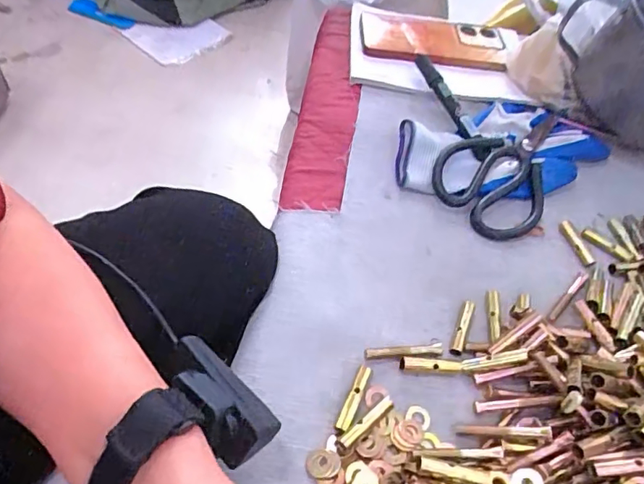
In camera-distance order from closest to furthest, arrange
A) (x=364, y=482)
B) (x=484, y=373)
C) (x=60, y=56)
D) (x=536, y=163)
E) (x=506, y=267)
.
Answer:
1. (x=364, y=482)
2. (x=484, y=373)
3. (x=506, y=267)
4. (x=536, y=163)
5. (x=60, y=56)

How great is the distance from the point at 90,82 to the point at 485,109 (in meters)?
0.840

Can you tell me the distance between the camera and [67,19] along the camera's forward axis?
1.120 meters

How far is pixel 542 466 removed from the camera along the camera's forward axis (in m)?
0.312

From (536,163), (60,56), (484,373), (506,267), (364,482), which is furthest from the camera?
(60,56)

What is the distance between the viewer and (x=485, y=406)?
340 mm

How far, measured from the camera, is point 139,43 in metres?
1.115

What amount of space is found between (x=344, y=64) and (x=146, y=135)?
0.644 m

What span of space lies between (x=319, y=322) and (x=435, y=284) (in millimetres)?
99

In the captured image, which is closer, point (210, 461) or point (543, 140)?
point (210, 461)

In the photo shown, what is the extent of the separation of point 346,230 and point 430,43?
25.8 cm

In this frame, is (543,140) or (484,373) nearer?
(484,373)

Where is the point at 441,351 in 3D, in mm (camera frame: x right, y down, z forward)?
(82, 75, 360)

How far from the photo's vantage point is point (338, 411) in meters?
0.329

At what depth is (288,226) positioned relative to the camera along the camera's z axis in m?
0.414

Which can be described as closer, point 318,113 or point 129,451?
point 129,451

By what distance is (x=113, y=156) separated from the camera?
103.8 cm

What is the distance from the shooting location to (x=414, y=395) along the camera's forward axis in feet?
1.136

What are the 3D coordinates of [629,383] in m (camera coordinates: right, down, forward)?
(0.194, 0.089, 0.333)

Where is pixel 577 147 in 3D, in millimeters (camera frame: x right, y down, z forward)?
(234, -87, 483)

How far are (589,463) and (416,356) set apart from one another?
11.5 cm

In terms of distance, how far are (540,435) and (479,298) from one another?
10.7 centimetres

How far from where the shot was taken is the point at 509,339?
0.358 m
